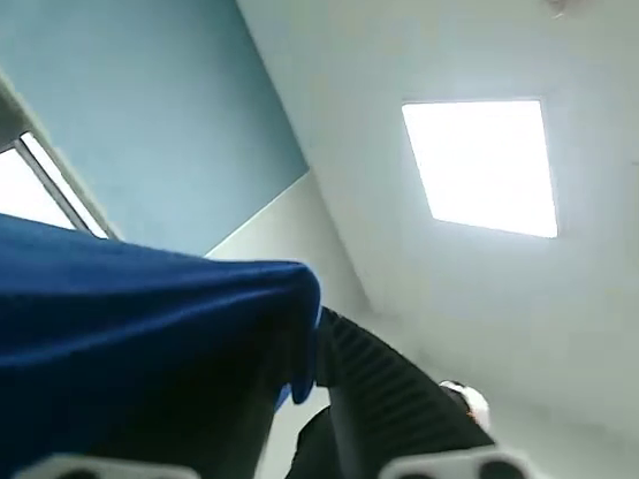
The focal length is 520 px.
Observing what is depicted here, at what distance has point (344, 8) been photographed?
2.175 m

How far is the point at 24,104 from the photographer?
81.85 inches

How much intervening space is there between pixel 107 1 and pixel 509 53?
5.252ft

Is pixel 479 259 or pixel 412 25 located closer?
pixel 412 25

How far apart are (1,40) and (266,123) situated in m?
1.196

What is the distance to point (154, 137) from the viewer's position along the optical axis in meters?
2.413

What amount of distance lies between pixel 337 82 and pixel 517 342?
1743mm

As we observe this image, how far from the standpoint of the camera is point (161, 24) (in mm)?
2300

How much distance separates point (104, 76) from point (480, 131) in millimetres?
1595

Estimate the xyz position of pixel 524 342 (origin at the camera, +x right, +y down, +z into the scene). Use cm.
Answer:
(114.5, 57.6, 286.7)

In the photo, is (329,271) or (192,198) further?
(329,271)

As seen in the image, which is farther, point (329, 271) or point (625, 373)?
point (329, 271)

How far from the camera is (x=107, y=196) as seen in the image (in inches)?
93.17

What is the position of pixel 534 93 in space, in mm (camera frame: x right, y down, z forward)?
(807, -546, 1925)

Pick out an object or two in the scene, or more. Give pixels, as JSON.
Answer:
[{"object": "shirt", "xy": [111, 321]}]

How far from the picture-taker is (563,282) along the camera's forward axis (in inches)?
96.01

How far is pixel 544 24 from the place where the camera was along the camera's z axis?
1752 millimetres

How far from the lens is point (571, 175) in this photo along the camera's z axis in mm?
2052
